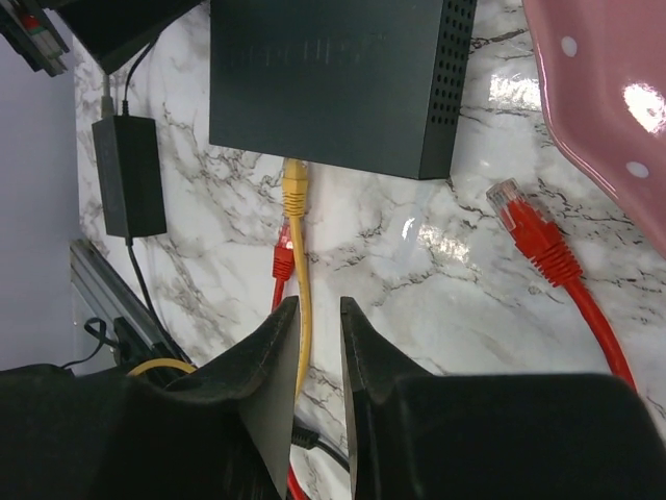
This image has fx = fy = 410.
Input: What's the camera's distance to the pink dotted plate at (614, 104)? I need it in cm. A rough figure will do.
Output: Maybe 13 cm.
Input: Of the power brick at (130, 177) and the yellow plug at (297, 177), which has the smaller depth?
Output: Looks like the yellow plug.
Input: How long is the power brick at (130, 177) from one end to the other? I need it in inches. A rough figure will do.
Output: around 4 in
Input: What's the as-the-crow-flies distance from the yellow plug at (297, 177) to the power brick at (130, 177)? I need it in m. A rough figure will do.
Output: approx 0.20 m
